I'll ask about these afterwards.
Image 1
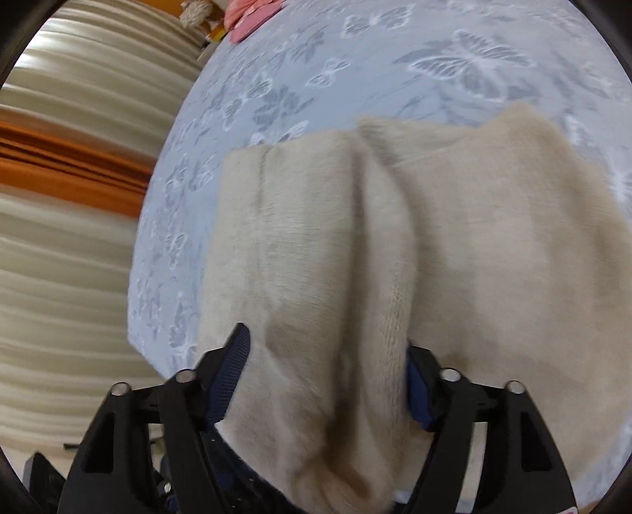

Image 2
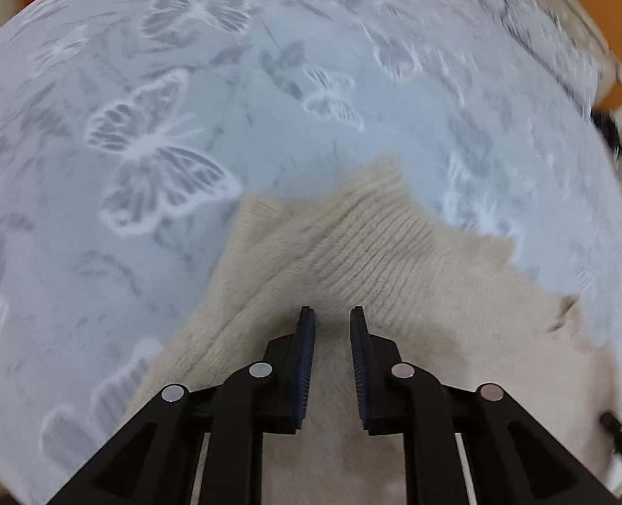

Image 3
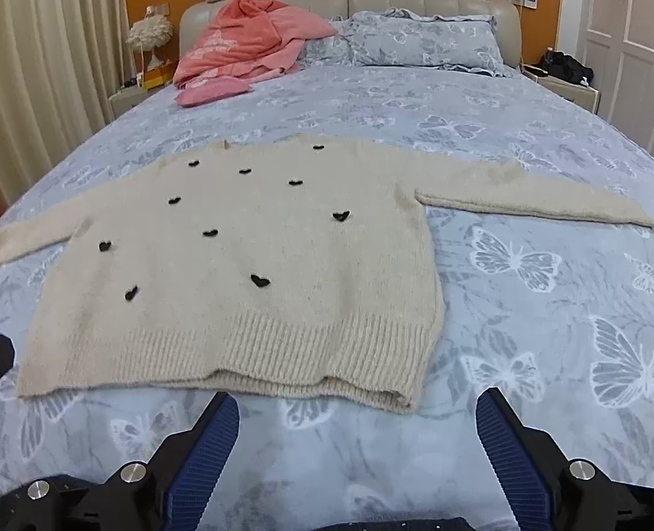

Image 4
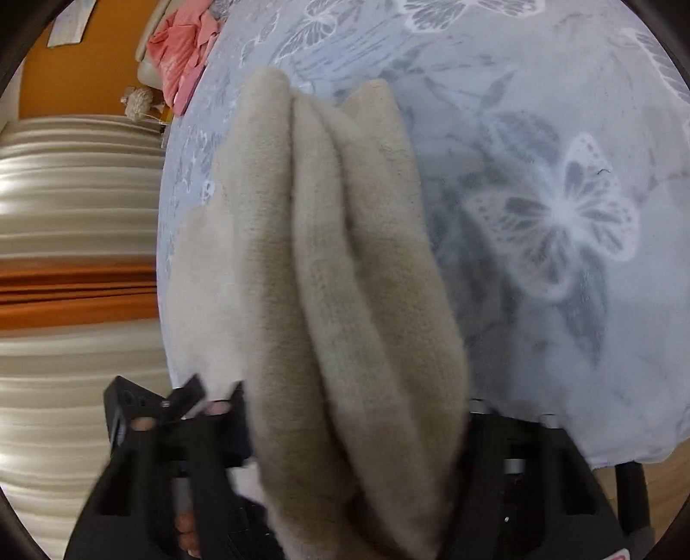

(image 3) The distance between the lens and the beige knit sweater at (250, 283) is three hundred fifty-one millimetres.
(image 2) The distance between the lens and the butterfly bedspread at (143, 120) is one hundred forty-four millimetres.
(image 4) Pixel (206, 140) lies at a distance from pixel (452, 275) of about four hundred eighty-five millimetres.
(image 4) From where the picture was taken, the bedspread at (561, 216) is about seventy-three millimetres away.
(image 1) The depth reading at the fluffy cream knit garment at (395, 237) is one hundred nineteen millimetres.
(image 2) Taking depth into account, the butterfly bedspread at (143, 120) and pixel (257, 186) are eighty-seven millimetres apart.
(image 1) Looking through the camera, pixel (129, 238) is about one thousand ninety millimetres away.
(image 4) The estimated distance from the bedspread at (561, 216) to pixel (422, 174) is sixty-seven millimetres.
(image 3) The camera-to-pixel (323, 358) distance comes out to two hundred seventy-five millimetres.
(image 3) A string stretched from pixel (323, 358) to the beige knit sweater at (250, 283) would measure one hundred seventeen millimetres.
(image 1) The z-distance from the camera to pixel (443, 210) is one hundred thirty-five millimetres.
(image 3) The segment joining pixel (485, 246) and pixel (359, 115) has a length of five hundred fifteen millimetres.
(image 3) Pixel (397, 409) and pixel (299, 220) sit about two hundred sixty-six millimetres from each other.
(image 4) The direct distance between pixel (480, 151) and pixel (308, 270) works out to ninety millimetres.
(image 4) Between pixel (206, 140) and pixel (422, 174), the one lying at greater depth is pixel (206, 140).
